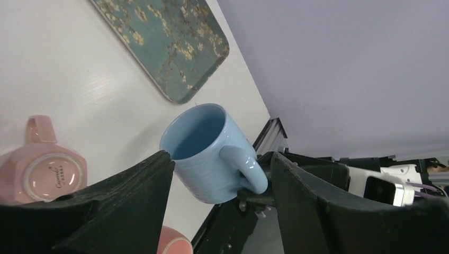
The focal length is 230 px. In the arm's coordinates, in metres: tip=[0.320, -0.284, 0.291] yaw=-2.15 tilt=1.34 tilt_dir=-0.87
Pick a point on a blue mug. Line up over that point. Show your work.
Blue mug: pixel (206, 177)
Where the gripper would land: (70, 179)
Error right in the picture ≈ 0.062 m
Error up in the picture ≈ -0.004 m
Picture right, in the arm's axes = (cos(yaw), sin(yaw)) = (cos(-2.15), sin(-2.15)) = (-0.547, -0.837)
Picture up, in the arm's axes = (-sin(yaw), cos(yaw)) = (0.837, -0.547)
Move = error right × picture right + error up × picture up = 0.062 × (-0.547, -0.837) + (-0.004) × (0.837, -0.547) = (-0.037, -0.050) m
Goal = tip + move = (0.320, -0.284) + (-0.037, -0.050) = (0.283, -0.334) m
Distance to move = √((-0.037)² + (-0.050)²) = 0.062 m
Already lined up (within 0.02 m)? 0.062 ≥ 0.02, so no
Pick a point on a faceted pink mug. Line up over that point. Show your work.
Faceted pink mug: pixel (44, 169)
Where the gripper would land: (70, 179)
Error right in the picture ≈ -0.055 m
Error up in the picture ≈ -0.001 m
Picture right, in the arm's axes = (cos(yaw), sin(yaw)) = (cos(-2.15), sin(-2.15)) = (-0.547, -0.837)
Picture up, in the arm's axes = (-sin(yaw), cos(yaw)) = (0.837, -0.547)
Move = error right × picture right + error up × picture up = -0.055 × (-0.547, -0.837) + (-0.001) × (0.837, -0.547) = (0.029, 0.047) m
Goal = tip + move = (0.320, -0.284) + (0.029, 0.047) = (0.349, -0.237) m
Distance to move = √(0.029² + 0.047²) = 0.055 m
Already lined up (within 0.02 m)? 0.055 ≥ 0.02, so no
